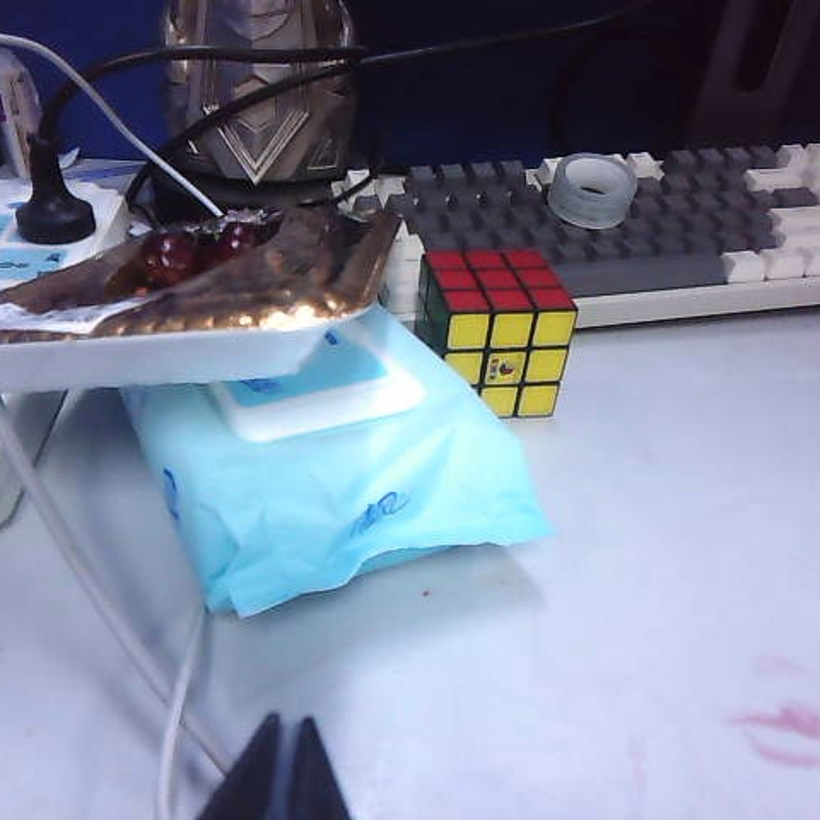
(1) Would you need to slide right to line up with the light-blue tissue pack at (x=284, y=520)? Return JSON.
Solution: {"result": false}
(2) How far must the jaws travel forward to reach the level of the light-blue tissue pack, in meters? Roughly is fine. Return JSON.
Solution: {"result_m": 0.13}
